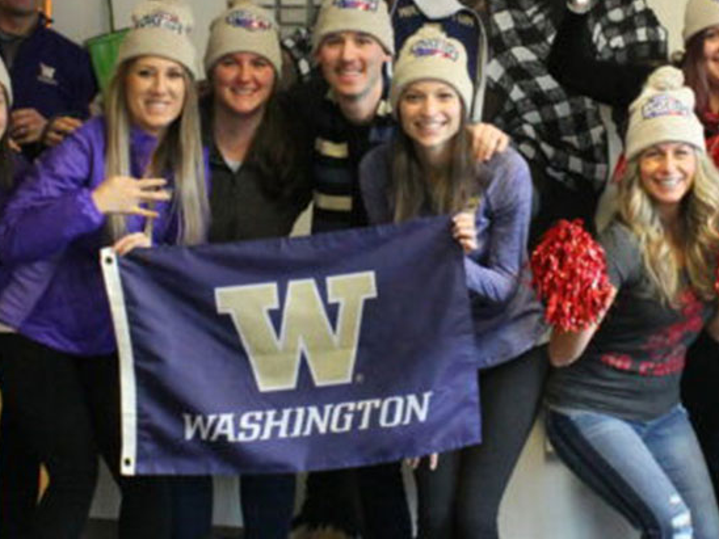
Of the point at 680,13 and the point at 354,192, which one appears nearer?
the point at 354,192

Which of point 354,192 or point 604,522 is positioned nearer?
point 354,192

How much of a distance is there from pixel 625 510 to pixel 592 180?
1.37 meters

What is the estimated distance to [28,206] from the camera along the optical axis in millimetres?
3692

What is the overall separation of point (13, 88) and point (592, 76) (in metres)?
1.58

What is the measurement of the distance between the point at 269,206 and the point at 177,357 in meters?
0.44

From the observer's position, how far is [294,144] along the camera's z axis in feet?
13.3

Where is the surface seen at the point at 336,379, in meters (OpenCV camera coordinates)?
(-0.05, 0.24, 3.84)

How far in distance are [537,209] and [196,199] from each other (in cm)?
101

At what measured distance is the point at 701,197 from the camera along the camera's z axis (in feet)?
12.2

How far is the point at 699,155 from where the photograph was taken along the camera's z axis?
12.1 ft

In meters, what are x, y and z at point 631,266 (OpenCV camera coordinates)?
(0.59, -0.01, 3.69)

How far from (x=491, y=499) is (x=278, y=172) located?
0.90 meters

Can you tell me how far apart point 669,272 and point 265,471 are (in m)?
1.00

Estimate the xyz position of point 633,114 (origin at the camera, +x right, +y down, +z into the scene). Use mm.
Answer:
(605, -342, 3772)

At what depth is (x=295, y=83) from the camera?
14.9 feet

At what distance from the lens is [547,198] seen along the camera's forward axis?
15.7 feet

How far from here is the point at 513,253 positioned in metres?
3.77

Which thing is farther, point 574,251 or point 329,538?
point 329,538

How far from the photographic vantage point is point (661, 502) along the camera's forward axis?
369 cm

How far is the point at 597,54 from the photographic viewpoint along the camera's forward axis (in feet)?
16.0
